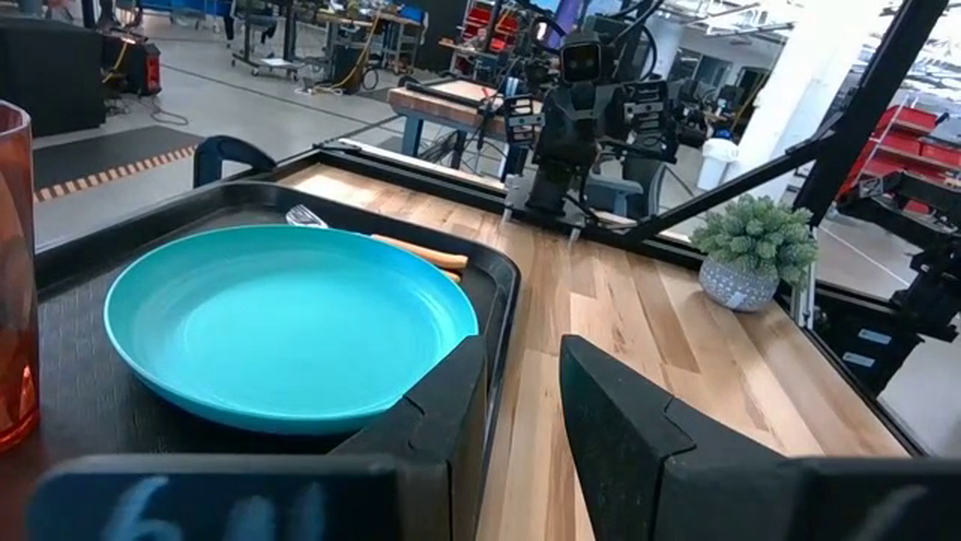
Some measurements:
Question: The tray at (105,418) right of the gripper?
Answer: No

Question: Please tell me how far I should go up or down in the tool frame to center on the tray. Measure in centimetres. No need to be exact. Say it as you would aloud.
Answer: Eleven centimetres down

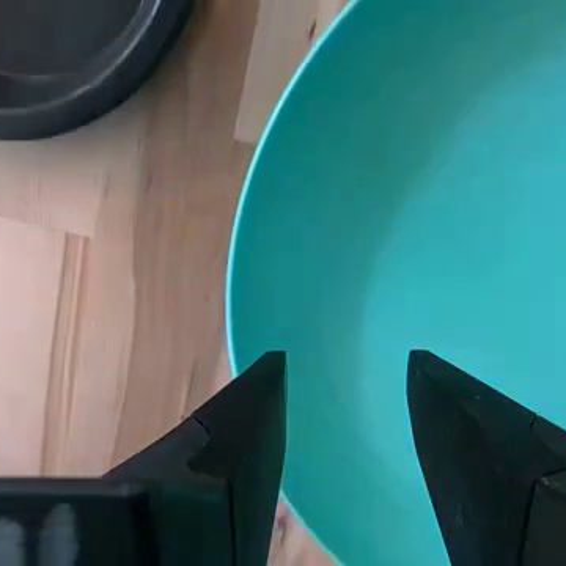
Question: The tray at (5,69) right of the gripper?
Answer: No

Question: Please tell me how far I should go up or down in the tool frame to center on the tray. Measure in centimetres. No need to be exact. Say it as you would aloud.
Answer: Seven centimetres up

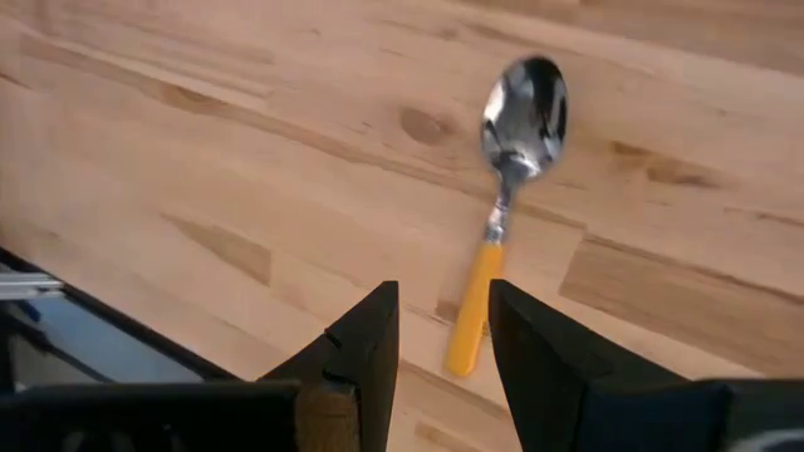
Question: The spoon right of the gripper?
Answer: Yes

Question: Please tell me how far I should go up or down in the tool frame to center on the spoon. Measure in centimetres. No need to be exact. Say it as you would aloud.
Answer: Three centimetres up

